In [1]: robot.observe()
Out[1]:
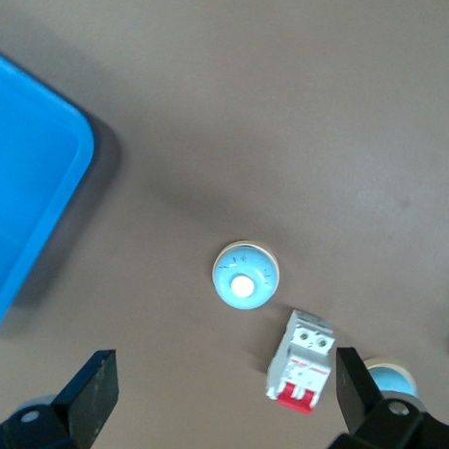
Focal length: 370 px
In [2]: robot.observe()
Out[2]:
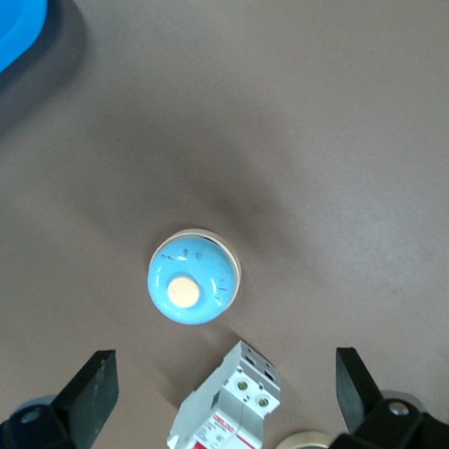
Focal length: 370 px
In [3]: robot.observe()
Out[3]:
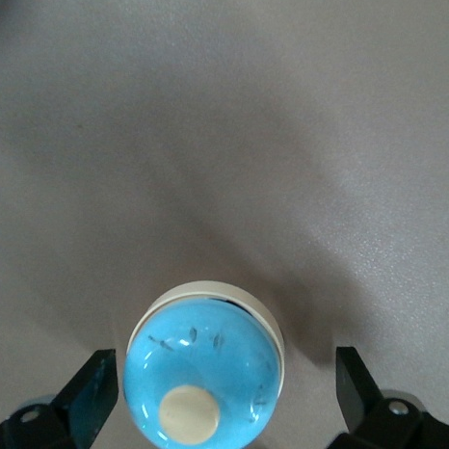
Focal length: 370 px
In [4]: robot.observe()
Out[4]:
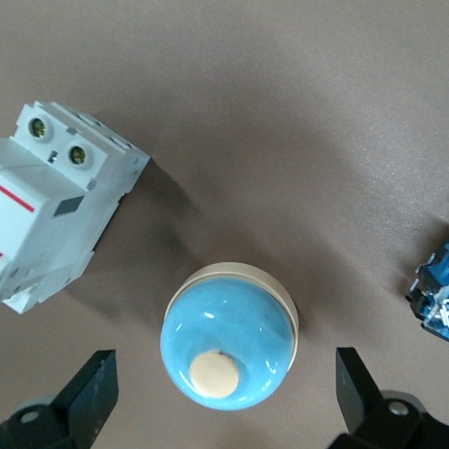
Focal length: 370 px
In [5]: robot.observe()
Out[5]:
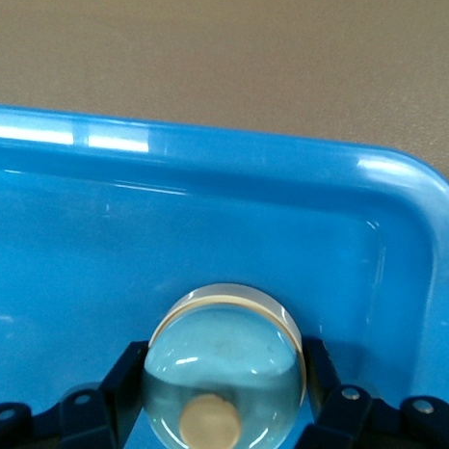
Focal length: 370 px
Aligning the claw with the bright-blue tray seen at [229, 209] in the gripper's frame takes 0 centimetres to the right and 6 centimetres up.
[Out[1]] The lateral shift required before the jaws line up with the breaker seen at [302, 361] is 6 centimetres to the right.
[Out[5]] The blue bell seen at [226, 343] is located 5 centimetres from the end effector's fingertips.
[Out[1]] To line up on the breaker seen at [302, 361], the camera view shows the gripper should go down.
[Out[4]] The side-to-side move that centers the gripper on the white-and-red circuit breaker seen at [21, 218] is 6 centimetres to the left.
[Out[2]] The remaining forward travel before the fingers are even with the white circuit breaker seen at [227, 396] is 6 centimetres.
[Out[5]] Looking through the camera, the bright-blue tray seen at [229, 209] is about 15 centimetres away.
